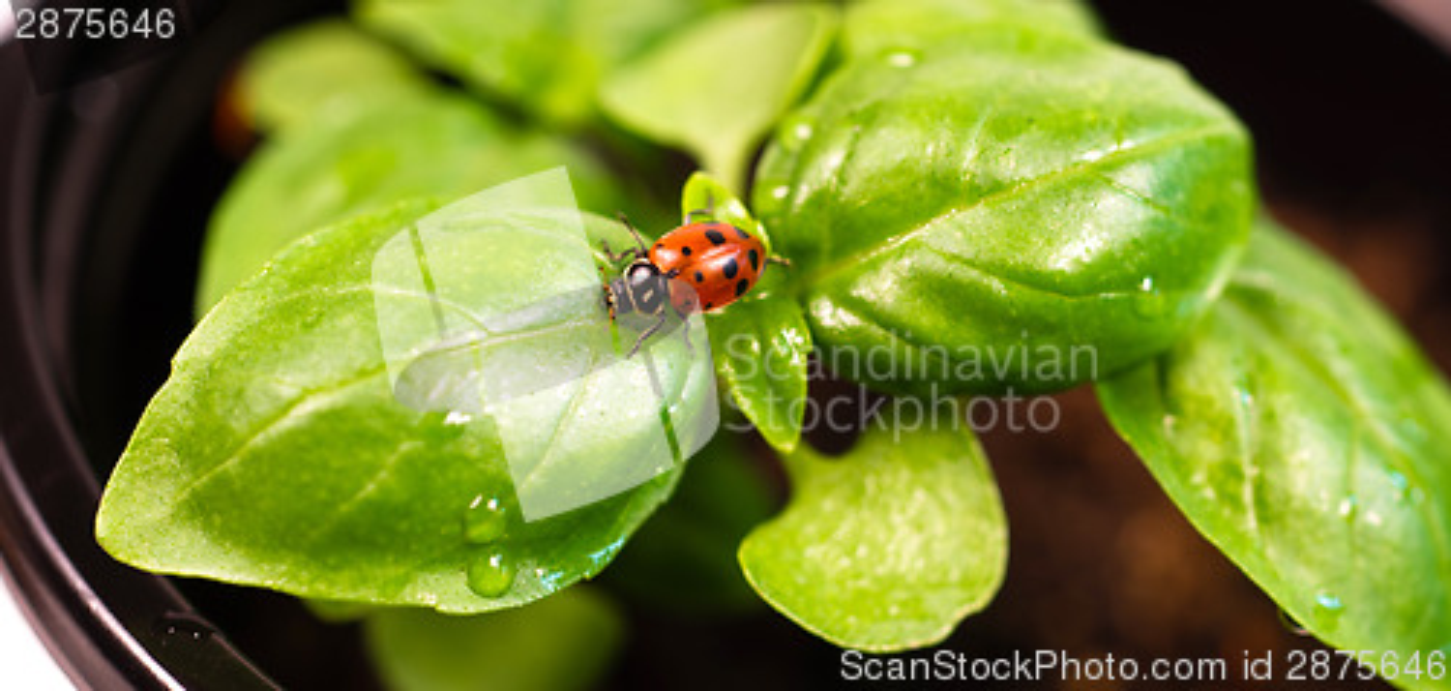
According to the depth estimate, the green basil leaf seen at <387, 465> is 2 inches from the camera.
